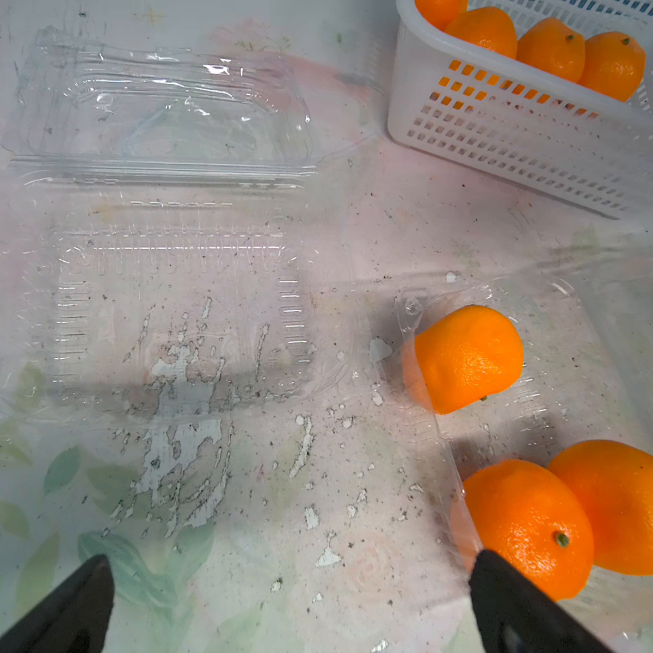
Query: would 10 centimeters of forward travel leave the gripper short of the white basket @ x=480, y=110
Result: yep
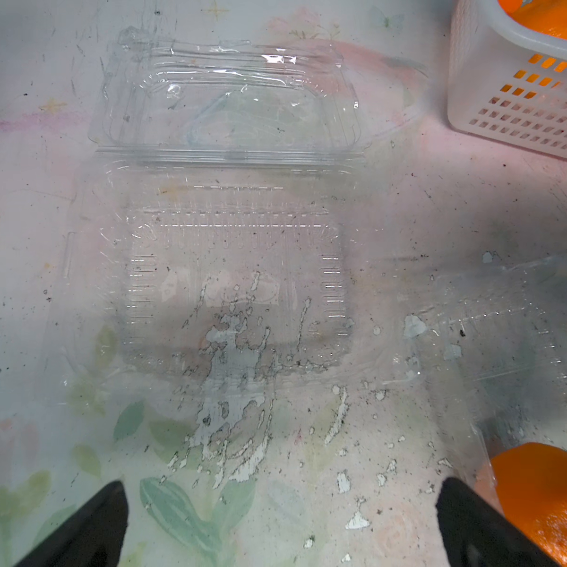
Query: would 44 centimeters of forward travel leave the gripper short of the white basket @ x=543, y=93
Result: nope
